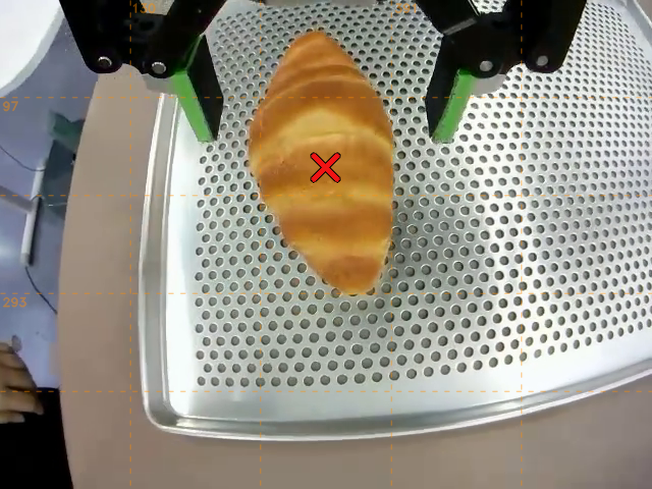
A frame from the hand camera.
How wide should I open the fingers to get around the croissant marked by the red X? 6.5 centimetres.
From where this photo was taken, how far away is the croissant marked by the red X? 14.7 centimetres.
